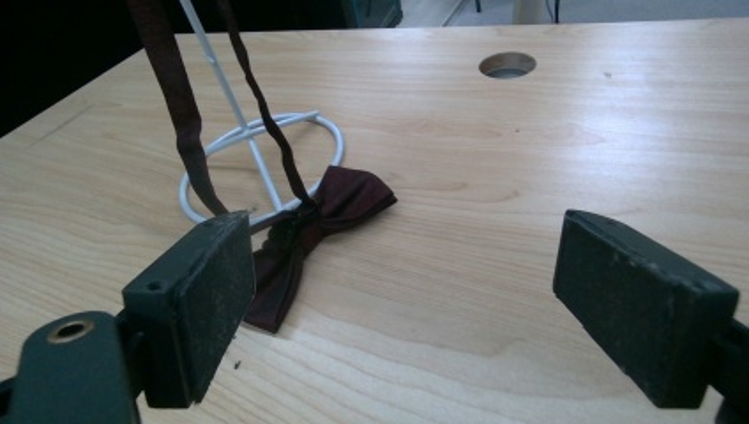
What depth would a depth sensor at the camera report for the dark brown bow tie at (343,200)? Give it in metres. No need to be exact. 0.24
